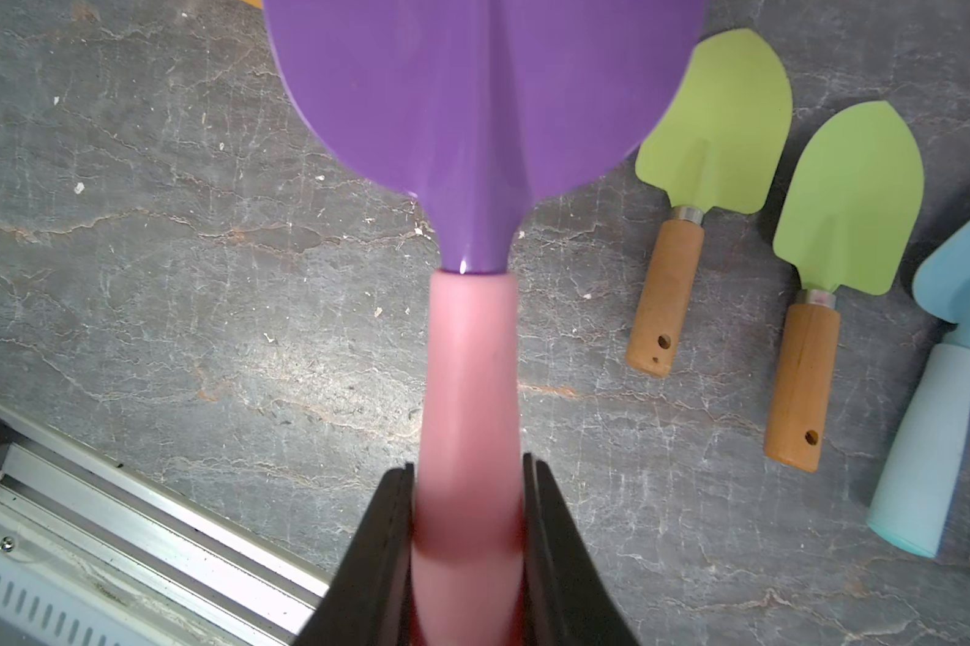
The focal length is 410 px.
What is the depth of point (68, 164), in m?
0.28
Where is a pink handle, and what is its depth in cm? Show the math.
Pixel: (469, 499)
Edges: (418, 458), (519, 461)
Apparent size = √((519 - 418)² + (461 - 458)²) = 101 px
True size ≈ 2.0 cm
Depth = focal length · true size / apparent size = 410 · 2.0 / 101 = 8.1 cm
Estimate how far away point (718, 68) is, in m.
0.24
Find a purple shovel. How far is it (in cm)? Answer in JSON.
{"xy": [481, 43], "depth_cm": 7.2}
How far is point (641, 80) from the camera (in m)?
0.07
